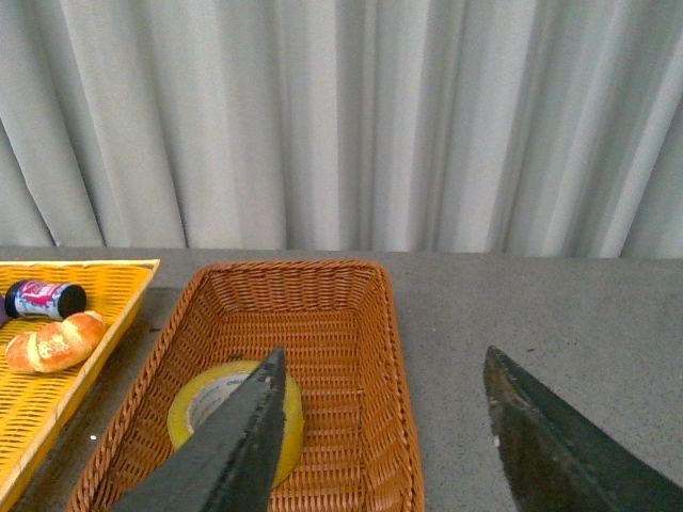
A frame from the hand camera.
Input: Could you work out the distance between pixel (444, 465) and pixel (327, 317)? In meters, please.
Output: Best guess: 0.233 m.
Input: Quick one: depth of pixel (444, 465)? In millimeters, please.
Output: It's 381 mm away.
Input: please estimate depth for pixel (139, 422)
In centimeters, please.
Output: About 36.1 cm.
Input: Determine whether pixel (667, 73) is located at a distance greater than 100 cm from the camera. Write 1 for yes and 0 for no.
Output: 0
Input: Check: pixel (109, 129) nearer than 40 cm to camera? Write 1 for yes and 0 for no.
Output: 0
